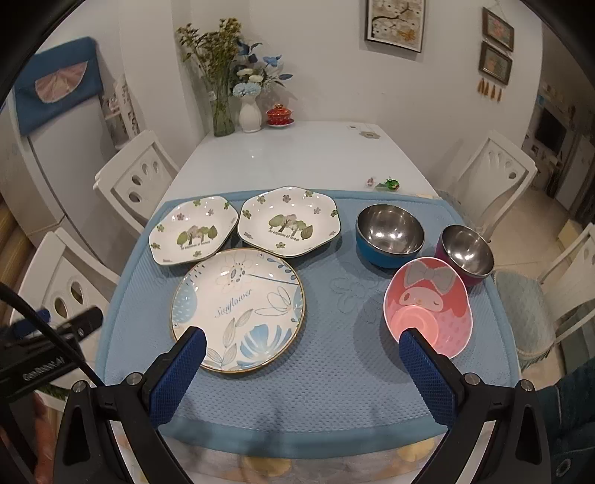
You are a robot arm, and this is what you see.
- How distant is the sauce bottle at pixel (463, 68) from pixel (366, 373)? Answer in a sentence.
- I can't tell, because I don't see any sauce bottle.
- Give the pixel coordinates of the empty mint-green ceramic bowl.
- I don't see an empty mint-green ceramic bowl.
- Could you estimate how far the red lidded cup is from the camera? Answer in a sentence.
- I'd say 77.8 centimeters.
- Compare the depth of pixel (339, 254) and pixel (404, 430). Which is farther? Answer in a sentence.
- That's pixel (339, 254).
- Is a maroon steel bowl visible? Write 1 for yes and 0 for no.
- 1
